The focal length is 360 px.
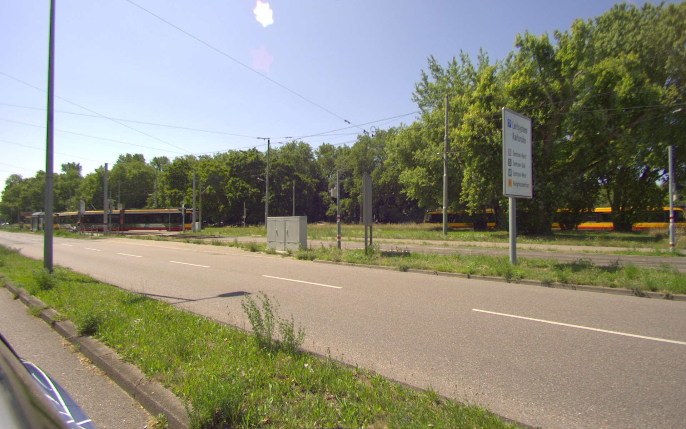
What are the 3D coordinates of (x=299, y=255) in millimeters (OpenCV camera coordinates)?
(-1548, 1680, 14506)

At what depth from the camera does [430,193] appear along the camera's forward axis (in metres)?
39.3

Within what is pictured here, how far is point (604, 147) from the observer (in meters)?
24.0

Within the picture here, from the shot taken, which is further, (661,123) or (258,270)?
(661,123)

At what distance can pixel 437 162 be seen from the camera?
38429mm

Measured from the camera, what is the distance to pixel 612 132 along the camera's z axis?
72.3ft

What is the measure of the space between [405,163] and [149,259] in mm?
31940

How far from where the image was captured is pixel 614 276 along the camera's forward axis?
8.25 m

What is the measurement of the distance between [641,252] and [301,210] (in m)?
61.9

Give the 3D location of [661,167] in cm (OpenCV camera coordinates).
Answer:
(2472, -343, 2720)

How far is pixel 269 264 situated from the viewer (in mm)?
13226

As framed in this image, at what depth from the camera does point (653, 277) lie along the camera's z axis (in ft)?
26.2

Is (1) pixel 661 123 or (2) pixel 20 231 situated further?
(2) pixel 20 231

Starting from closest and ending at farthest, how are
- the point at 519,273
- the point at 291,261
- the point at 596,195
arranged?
the point at 519,273
the point at 291,261
the point at 596,195

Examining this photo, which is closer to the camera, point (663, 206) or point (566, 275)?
point (566, 275)

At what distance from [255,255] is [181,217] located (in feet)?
130

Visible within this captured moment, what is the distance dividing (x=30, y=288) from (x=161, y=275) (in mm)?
3299

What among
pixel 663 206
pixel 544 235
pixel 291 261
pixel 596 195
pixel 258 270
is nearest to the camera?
pixel 258 270

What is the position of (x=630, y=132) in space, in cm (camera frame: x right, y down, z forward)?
(1720, -459, 2098)

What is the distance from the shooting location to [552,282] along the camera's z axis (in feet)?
27.7

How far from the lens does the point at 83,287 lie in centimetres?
709

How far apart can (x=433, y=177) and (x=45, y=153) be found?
35778mm

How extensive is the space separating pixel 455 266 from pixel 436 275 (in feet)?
2.52
